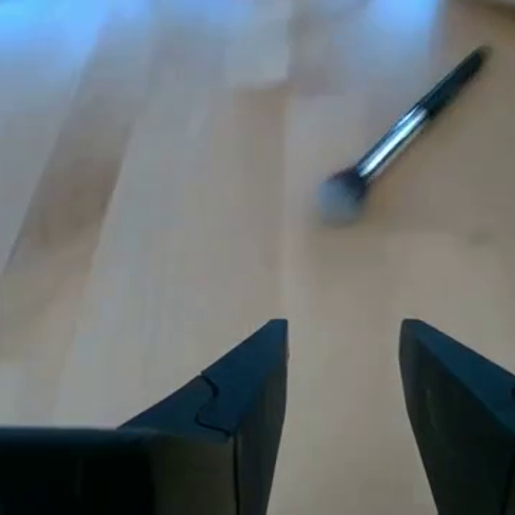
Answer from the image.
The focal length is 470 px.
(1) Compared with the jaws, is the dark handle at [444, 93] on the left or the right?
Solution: Right, as far as I can tell.
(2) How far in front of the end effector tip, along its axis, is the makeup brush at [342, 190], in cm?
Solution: 13.0 centimetres or so.
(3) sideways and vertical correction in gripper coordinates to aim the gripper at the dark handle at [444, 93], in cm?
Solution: You'd move 6.4 centimetres to the right and 5.6 centimetres up.
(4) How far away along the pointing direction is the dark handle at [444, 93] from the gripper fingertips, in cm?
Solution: 16.7 centimetres from the fingertips.
